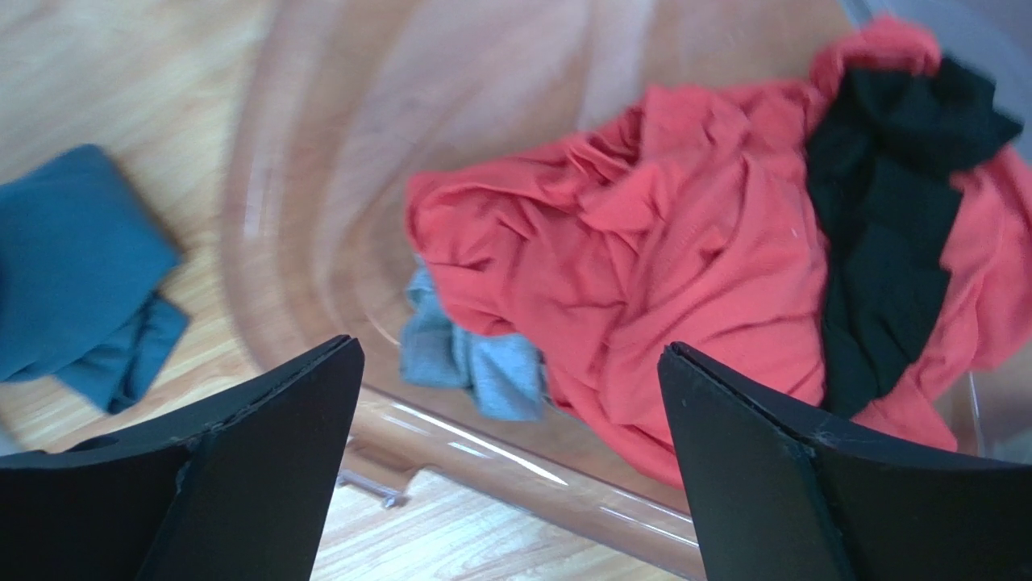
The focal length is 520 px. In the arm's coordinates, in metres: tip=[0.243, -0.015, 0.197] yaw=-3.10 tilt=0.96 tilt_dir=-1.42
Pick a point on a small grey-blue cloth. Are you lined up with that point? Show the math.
Small grey-blue cloth: at (488, 365)
Going straight down, the gripper lands at: (542, 338)
Gap right in the picture ≈ -0.029 m
Gap up in the picture ≈ -0.014 m
Picture right, in the arm's axes = (cos(yaw), sin(yaw)) = (cos(-3.10), sin(-3.10)) = (-0.999, -0.042)
Picture up, in the arm's axes = (-sin(yaw), cos(yaw)) = (0.042, -0.999)
Move = gap right · picture right + gap up · picture up = -0.029 · (-0.999, -0.042) + (-0.014) · (0.042, -0.999) = (0.028, 0.015) m
New position = tip + move = (0.243, -0.015) + (0.028, 0.015) = (0.271, 0.000) m
Length of the move = √(0.028² + 0.015²) = 0.032 m
Lined up (within 0.02 m)? 0.032 ≥ 0.02, so no
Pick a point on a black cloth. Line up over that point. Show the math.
Black cloth: at (912, 127)
Going straight down, the gripper lands at: (542, 338)
Gap right in the picture ≈ 0.169 m
Gap up in the picture ≈ 0.094 m
Picture right, in the arm's axes = (cos(yaw), sin(yaw)) = (cos(-3.10), sin(-3.10)) = (-0.999, -0.042)
Picture up, in the arm's axes = (-sin(yaw), cos(yaw)) = (0.042, -0.999)
Move = gap right · picture right + gap up · picture up = 0.169 · (-0.999, -0.042) + 0.094 · (0.042, -0.999) = (-0.165, -0.101) m
New position = tip + move = (0.243, -0.015) + (-0.165, -0.101) = (0.078, -0.116) m
Length of the move = √((-0.165)² + (-0.101)²) = 0.193 m
Lined up before moving (within 0.02 m)? 0.193 ≥ 0.02, so no
